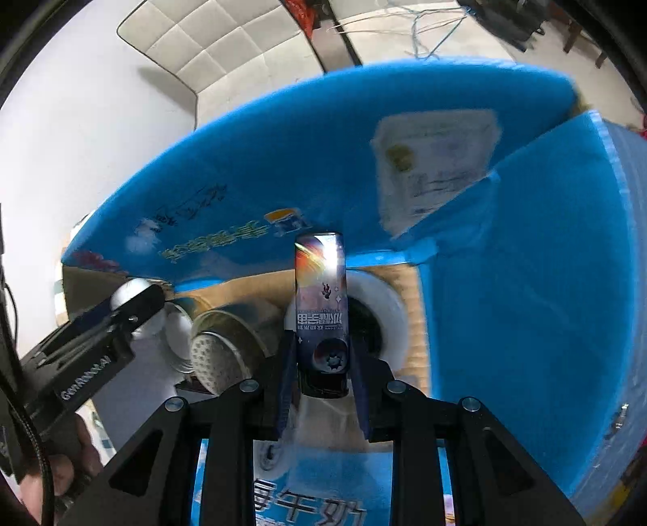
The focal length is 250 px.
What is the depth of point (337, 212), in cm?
11.1
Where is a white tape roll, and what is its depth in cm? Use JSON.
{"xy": [388, 312], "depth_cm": 13.3}
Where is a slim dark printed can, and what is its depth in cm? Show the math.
Position in the image: (322, 299)
Edges: (295, 316), (348, 315)
Span in the image = √((348 − 295)² + (316 − 315)²) = 53 px
True span ≈ 2.4 cm
Distance = focal length × true span ÷ span in the image = 250 × 2.4 ÷ 53 = 11.3 cm
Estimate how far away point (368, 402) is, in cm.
7.1
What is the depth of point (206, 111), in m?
0.539
